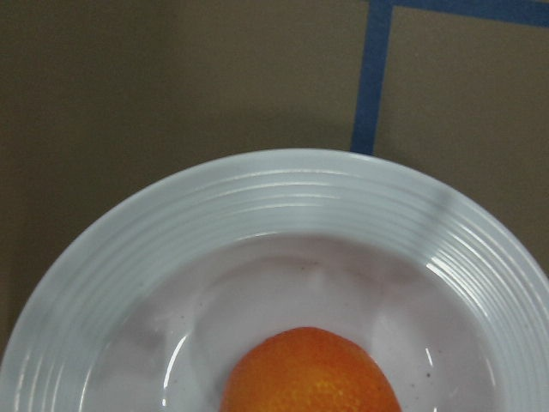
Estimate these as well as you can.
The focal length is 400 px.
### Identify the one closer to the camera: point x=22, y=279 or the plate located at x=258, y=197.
The plate located at x=258, y=197 is the nearer one.

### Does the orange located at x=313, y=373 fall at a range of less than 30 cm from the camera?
Yep

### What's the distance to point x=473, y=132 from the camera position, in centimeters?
17.2 cm or so.

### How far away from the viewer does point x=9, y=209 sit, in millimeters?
Roughly 166 mm.

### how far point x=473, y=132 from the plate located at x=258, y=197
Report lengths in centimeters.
Looks like 10.3 cm.

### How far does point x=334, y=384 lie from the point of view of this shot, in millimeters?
The camera is 130 mm from point x=334, y=384.

